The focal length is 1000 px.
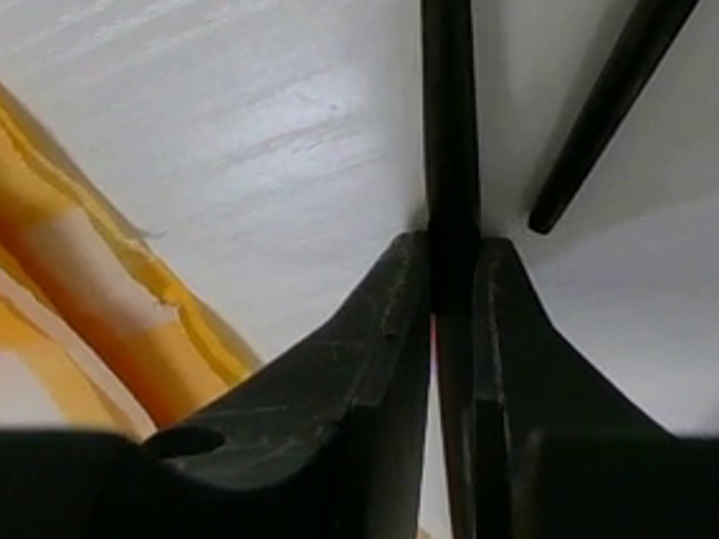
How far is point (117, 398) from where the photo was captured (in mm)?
171

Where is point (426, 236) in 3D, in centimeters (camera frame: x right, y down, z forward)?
(1.0, -0.5, 14.4)

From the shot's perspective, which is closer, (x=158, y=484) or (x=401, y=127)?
(x=158, y=484)

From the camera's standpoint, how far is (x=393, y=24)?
0.414 feet

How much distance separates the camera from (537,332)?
103 mm

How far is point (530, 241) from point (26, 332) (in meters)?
0.080

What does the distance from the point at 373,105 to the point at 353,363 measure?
0.162 feet

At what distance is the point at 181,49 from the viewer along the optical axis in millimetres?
134

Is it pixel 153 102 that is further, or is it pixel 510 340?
pixel 153 102

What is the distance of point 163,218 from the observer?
0.510ft

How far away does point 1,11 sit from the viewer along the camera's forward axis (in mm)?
135

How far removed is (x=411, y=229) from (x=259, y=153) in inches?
0.98

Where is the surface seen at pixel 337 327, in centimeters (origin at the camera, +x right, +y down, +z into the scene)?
(-0.2, 0.6, 10.6)

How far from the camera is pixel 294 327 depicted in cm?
16.8

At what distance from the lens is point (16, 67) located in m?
0.141

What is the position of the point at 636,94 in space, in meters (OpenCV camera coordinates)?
(0.036, -0.023, 0.125)

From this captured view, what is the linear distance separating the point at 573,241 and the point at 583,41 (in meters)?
0.034

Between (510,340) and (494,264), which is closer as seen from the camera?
(510,340)

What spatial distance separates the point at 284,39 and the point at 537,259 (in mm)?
50

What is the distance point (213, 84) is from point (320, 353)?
0.053 m

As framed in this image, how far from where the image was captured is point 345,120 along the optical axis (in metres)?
0.138

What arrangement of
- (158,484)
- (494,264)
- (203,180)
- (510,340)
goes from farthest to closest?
(203,180) → (494,264) → (510,340) → (158,484)

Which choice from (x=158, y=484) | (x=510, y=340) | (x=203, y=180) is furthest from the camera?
(x=203, y=180)
